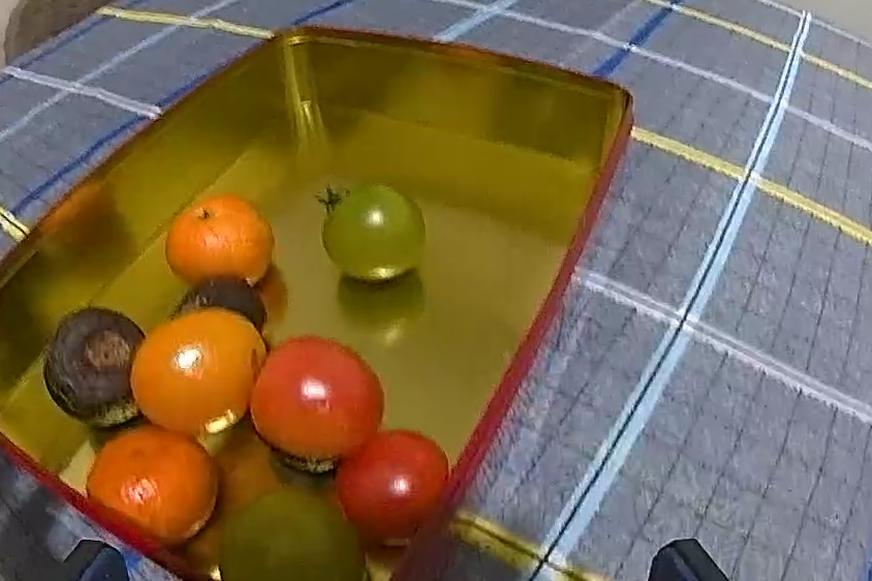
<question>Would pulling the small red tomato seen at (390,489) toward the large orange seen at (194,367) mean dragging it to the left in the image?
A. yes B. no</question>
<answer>A. yes</answer>
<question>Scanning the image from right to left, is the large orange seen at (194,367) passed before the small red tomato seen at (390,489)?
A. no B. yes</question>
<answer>A. no</answer>
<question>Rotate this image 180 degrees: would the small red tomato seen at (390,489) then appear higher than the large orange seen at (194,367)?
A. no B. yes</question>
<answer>B. yes</answer>
